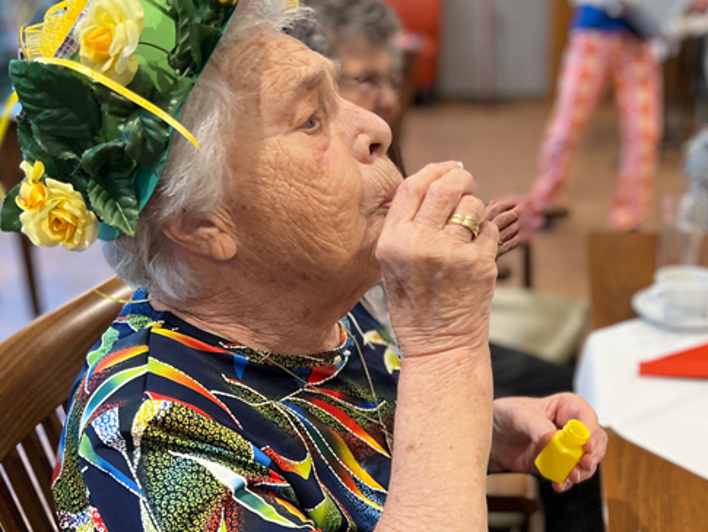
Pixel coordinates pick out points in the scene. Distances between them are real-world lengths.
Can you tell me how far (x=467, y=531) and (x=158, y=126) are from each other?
1.45 feet

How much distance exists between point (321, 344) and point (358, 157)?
21 centimetres

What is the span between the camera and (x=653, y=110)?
3776 mm

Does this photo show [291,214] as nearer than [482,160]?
Yes

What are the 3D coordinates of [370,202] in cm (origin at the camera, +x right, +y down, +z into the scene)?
(2, -6, 90)

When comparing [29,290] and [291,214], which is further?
[29,290]

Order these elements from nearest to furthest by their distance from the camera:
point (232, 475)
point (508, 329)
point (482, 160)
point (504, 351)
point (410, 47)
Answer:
point (232, 475) → point (504, 351) → point (508, 329) → point (410, 47) → point (482, 160)

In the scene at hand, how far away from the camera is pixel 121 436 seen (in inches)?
30.9

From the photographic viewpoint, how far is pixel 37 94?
0.80 m

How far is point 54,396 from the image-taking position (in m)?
1.05

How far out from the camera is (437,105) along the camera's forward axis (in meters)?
7.74

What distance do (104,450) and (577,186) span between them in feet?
15.6

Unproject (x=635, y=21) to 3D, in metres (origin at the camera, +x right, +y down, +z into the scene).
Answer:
(1.17, -1.02, 3.55)

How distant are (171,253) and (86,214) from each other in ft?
0.31

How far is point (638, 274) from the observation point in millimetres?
1663

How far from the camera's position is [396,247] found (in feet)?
2.51

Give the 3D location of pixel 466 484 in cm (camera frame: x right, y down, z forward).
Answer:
(10, 19, 74)

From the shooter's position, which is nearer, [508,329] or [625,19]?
[508,329]

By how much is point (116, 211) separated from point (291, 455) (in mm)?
279

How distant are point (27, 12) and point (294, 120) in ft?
15.5

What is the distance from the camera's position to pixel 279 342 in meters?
0.93

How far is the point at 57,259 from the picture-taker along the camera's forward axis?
14.7 ft

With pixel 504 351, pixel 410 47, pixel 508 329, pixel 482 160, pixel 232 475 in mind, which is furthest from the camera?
pixel 482 160
